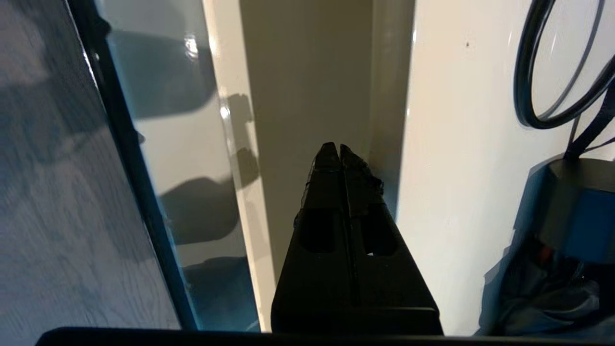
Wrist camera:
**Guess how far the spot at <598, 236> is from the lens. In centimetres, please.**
14.1 centimetres

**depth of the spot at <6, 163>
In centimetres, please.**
38.0 centimetres

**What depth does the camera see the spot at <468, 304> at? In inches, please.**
7.1 inches

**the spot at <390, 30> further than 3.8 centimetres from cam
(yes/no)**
yes

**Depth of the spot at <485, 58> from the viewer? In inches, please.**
4.2 inches

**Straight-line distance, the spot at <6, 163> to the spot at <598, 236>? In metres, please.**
0.563 metres

